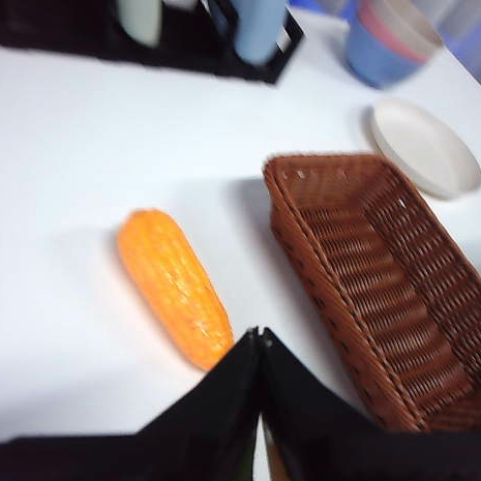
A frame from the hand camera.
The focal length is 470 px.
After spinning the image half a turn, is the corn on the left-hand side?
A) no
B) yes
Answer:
A
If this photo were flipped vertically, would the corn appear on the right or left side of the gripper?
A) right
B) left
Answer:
B
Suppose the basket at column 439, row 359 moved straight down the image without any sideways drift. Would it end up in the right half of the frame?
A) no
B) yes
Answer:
B
